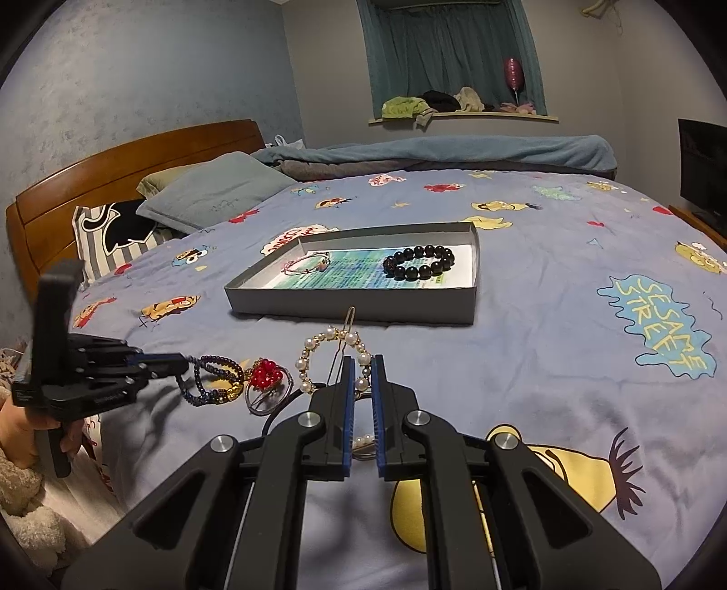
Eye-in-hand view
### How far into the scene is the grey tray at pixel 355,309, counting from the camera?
approx. 26.1 centimeters

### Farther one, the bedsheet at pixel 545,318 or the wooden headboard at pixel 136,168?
the wooden headboard

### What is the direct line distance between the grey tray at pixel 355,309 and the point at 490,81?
approx. 302.3 centimeters

